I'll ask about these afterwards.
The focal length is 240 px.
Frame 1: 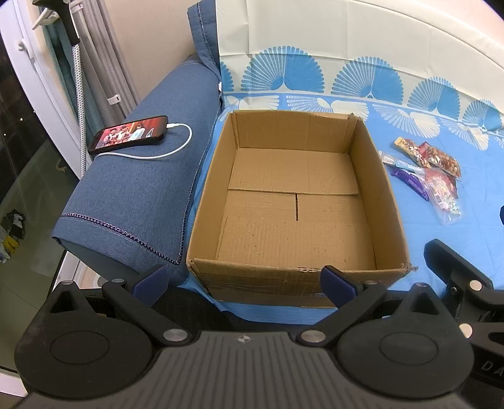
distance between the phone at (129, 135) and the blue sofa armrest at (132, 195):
13.5 centimeters
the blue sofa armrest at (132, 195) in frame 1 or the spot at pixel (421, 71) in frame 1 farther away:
the spot at pixel (421, 71) in frame 1
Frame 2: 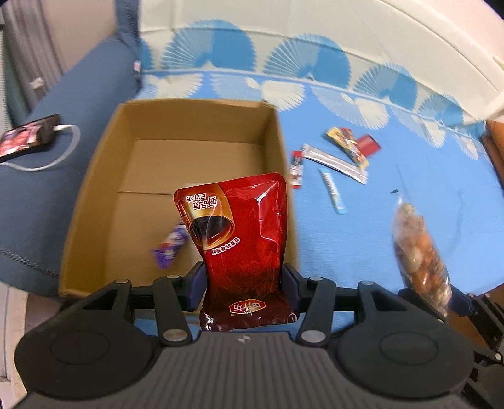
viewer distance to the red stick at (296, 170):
46.4 centimeters
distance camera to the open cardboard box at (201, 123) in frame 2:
40.7 centimeters
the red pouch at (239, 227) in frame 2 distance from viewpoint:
14.2 centimeters
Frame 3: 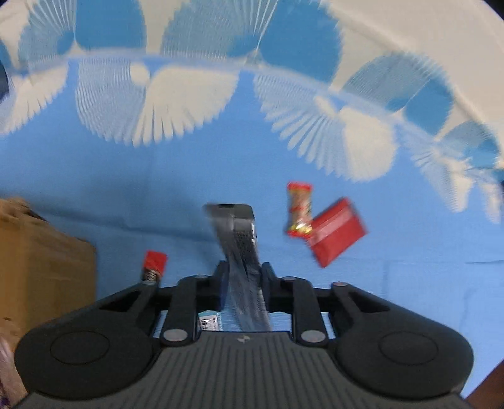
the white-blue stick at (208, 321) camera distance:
20.7 centimeters
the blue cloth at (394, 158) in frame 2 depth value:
52.0 centimeters
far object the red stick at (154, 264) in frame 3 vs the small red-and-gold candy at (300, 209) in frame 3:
the small red-and-gold candy
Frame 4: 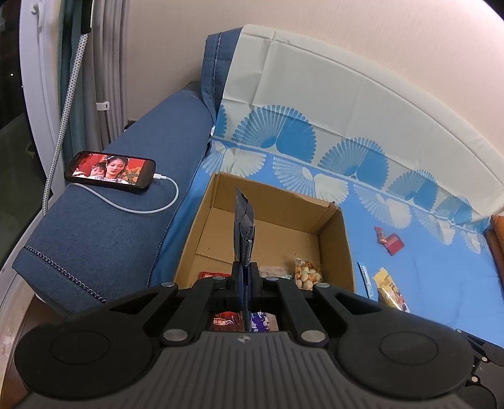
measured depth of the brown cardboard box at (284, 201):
48.2 centimeters
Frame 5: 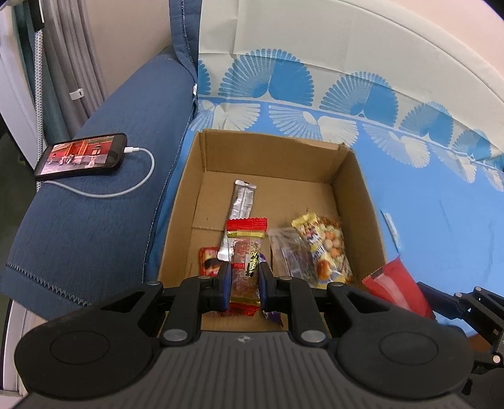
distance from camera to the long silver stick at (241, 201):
40.2 centimeters
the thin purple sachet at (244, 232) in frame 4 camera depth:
13.9 centimeters
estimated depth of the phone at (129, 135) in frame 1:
37.2 centimeters
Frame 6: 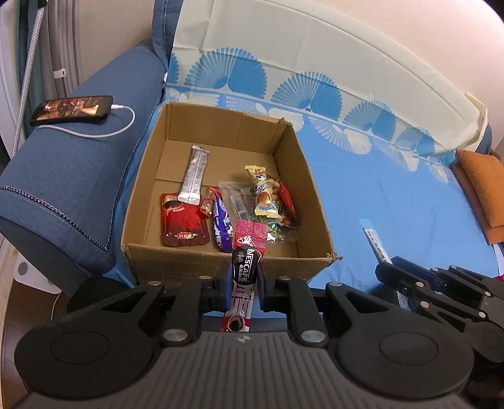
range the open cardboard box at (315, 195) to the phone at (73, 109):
44.2 centimeters
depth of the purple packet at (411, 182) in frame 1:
44.0 centimeters
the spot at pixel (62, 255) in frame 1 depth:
84.4 centimeters
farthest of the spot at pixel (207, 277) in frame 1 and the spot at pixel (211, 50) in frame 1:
the spot at pixel (211, 50) in frame 1
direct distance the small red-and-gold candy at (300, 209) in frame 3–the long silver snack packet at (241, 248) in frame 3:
13.6 centimeters
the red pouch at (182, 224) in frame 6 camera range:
37.3 centimeters
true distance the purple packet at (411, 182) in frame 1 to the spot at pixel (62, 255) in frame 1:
133.8 centimeters
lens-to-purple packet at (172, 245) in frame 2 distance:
30.4 centimeters
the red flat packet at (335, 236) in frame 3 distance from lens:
25.8 centimeters
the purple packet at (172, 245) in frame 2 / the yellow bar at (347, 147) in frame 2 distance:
42.7 centimeters
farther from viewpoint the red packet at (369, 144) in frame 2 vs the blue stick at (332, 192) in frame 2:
the red packet
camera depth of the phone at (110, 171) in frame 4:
33.3 centimeters
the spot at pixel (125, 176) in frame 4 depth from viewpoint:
33.8 centimeters
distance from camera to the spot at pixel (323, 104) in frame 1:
65.7 centimeters
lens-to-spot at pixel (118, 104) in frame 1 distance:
70.0 centimeters
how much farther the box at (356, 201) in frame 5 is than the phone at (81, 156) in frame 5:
8.5 centimeters
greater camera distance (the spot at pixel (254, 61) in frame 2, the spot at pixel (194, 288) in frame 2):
the spot at pixel (254, 61) in frame 2
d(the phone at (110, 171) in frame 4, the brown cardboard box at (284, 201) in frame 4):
33.7 centimeters
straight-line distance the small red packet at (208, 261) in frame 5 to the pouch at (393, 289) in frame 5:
25.7 centimeters
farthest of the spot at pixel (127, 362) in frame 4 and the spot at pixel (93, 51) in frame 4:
the spot at pixel (93, 51) in frame 4
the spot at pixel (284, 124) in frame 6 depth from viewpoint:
48.6 centimeters
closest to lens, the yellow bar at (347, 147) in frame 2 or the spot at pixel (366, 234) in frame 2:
the spot at pixel (366, 234) in frame 2
